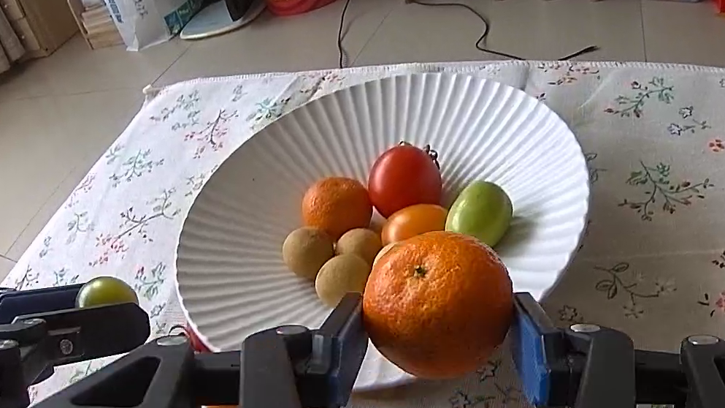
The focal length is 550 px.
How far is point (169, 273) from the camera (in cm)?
30.8
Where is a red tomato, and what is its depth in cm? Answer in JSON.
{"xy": [406, 175], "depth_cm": 27.2}
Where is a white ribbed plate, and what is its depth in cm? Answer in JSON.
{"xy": [487, 129], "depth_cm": 30.0}
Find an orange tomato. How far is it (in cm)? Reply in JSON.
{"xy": [410, 218], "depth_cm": 25.4}
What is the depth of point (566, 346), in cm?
10.1
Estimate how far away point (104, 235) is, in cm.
34.9
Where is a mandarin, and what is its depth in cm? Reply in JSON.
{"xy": [439, 295], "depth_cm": 12.4}
